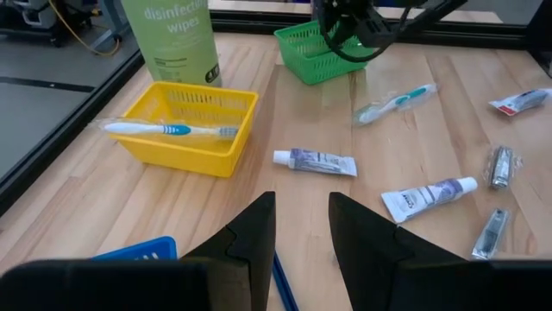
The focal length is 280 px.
Which vertical line of a 3x3 composition grid lies farther from the green canister: left or right?
=> right
After spinning the image half a turn, is the green canister on the right-hand side?
=> yes
Which side of the frame, right or left, is free of the blue tray @ x=158, y=249?
=> right
